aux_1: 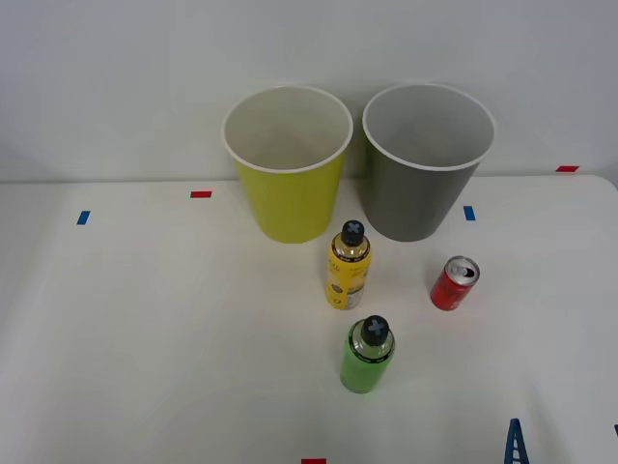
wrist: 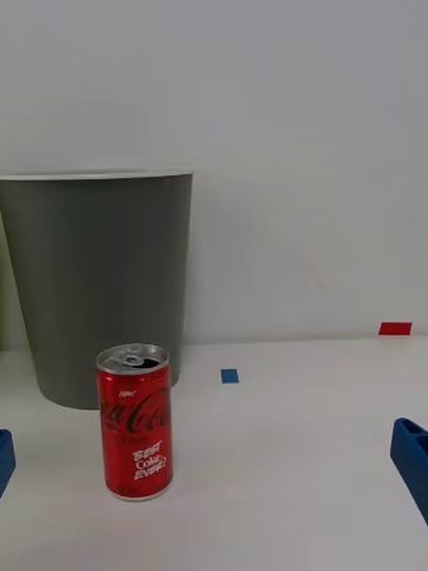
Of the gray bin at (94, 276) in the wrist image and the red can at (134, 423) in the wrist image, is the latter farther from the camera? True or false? False
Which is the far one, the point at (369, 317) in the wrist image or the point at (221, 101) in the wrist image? The point at (369, 317) in the wrist image
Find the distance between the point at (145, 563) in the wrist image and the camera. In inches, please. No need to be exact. About 12 inches
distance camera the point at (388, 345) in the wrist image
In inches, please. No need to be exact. About 27 inches
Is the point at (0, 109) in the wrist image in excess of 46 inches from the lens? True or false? False
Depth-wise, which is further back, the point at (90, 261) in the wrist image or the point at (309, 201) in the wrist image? The point at (309, 201) in the wrist image
